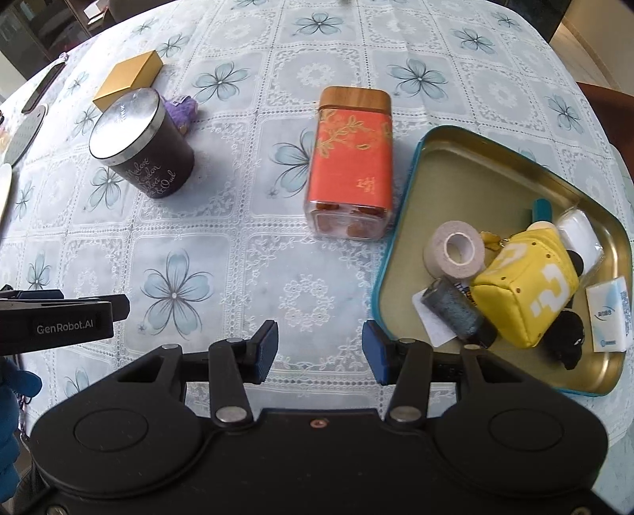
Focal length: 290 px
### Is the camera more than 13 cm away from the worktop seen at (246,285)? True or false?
true

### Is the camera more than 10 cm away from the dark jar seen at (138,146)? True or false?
true

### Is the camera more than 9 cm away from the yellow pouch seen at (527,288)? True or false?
true

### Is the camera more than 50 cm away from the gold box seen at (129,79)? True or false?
false

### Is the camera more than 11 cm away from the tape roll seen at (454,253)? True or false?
true

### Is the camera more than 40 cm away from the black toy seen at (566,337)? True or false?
false

